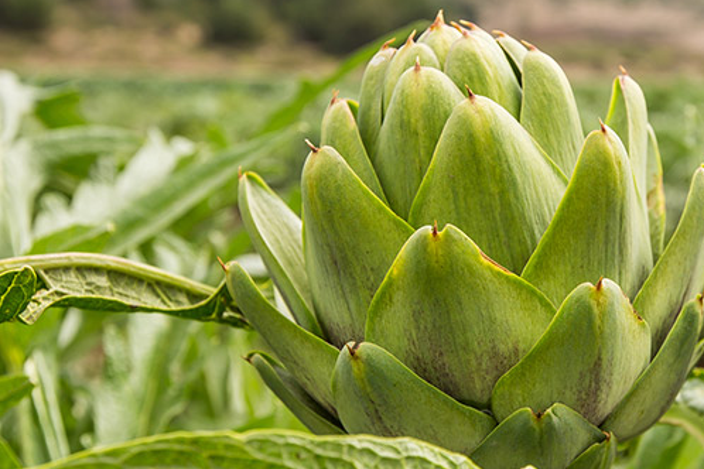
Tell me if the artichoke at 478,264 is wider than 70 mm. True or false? true
